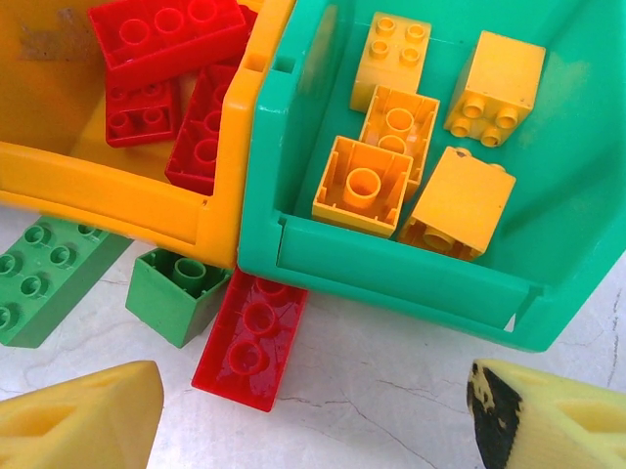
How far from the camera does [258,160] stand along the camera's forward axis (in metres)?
0.125

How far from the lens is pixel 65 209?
154 millimetres

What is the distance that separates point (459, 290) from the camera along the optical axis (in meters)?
0.138

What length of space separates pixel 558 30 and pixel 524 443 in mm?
190

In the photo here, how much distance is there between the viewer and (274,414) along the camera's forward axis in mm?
161

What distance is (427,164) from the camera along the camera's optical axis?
7.67 inches

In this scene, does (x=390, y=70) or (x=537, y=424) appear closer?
(x=537, y=424)

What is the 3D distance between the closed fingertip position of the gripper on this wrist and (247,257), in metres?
0.063

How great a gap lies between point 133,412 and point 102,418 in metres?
0.012

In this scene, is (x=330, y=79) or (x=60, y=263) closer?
(x=60, y=263)

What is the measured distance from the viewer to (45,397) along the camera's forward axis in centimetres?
7.2

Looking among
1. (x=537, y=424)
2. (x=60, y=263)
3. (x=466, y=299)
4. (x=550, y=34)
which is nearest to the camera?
(x=537, y=424)

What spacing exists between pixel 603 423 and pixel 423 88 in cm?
18.6

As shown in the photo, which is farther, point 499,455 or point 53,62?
point 53,62

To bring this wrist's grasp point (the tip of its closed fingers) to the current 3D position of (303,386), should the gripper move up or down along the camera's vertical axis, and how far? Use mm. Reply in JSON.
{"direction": "down", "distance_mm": 30}

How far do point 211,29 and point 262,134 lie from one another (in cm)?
8.8

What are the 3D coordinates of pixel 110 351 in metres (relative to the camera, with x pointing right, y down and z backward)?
(-0.088, 0.051, -0.170)

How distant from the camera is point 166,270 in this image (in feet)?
0.535

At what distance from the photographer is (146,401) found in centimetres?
8.6

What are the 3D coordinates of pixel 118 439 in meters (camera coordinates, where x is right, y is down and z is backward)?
(-0.037, 0.040, -0.074)

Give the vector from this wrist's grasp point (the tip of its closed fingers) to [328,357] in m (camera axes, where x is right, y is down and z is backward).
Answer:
(0.007, 0.018, -0.076)

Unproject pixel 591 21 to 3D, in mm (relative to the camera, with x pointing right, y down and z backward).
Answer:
(114, -86, -154)

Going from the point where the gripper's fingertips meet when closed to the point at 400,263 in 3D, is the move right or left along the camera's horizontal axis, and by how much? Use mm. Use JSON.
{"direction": "right", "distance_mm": 32}

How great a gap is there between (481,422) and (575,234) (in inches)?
3.01

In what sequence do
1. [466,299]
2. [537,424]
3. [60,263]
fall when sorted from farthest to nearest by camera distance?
1. [60,263]
2. [466,299]
3. [537,424]

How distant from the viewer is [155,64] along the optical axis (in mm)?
172

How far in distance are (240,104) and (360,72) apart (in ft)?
0.325
